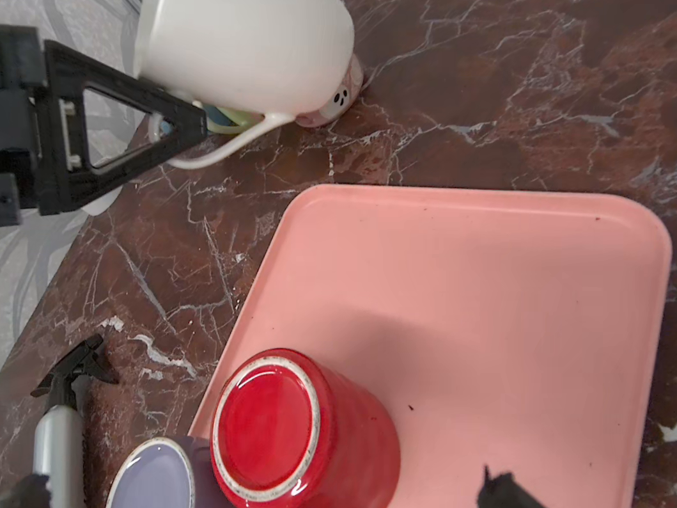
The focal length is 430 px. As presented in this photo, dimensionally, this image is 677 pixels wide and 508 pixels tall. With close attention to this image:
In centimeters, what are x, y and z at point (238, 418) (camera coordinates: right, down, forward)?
(-5.9, 8.8, 24.3)

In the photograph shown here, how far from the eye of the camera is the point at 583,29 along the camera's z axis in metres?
0.368

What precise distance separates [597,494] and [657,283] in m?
0.105

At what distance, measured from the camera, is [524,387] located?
27.0 cm

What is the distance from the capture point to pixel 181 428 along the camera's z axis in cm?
36.7

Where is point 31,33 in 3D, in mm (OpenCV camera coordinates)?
(-109, -73, 135)

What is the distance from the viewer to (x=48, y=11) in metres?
0.618

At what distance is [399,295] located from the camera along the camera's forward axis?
0.331 meters

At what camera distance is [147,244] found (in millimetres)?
519

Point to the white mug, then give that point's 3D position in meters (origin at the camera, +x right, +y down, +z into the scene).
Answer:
(245, 28), at (-0.043, -0.094, 0.188)

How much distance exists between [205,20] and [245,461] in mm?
205

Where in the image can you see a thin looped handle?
(233, 146)

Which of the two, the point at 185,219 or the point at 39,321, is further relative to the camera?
the point at 39,321

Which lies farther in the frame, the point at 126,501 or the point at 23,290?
the point at 23,290

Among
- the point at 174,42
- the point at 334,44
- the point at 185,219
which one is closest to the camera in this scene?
the point at 174,42

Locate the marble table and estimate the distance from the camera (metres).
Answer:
[658,60], 0.330 metres

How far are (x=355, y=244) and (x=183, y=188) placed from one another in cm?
28.3

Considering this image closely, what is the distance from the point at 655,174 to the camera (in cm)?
29.7

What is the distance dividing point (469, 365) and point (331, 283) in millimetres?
121

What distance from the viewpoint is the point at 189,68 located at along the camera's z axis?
188 millimetres
